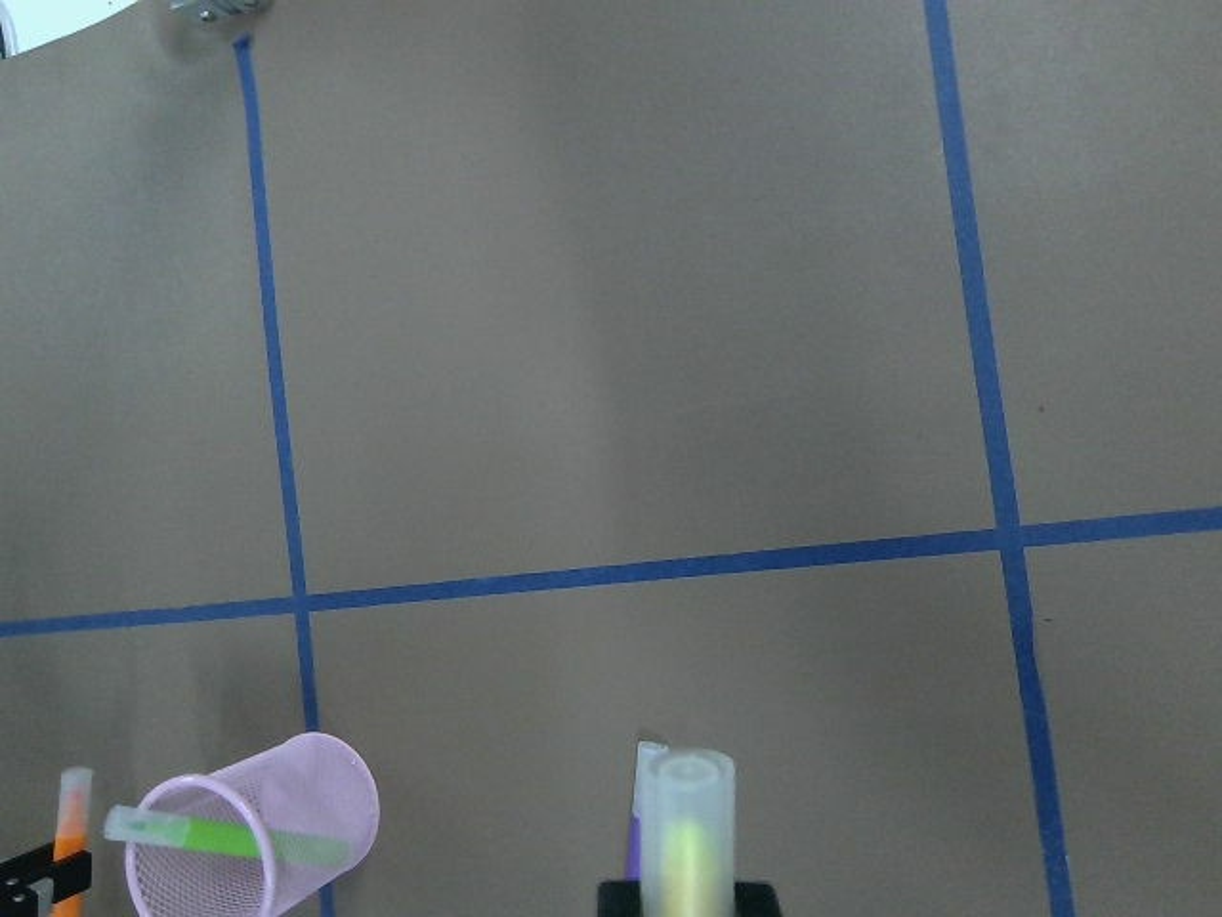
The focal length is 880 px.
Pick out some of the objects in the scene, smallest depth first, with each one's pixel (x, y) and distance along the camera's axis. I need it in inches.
green marker: [149, 828], 16.9 in
purple marker: [648, 751], 17.7 in
white mesh cup: [314, 782], 19.8 in

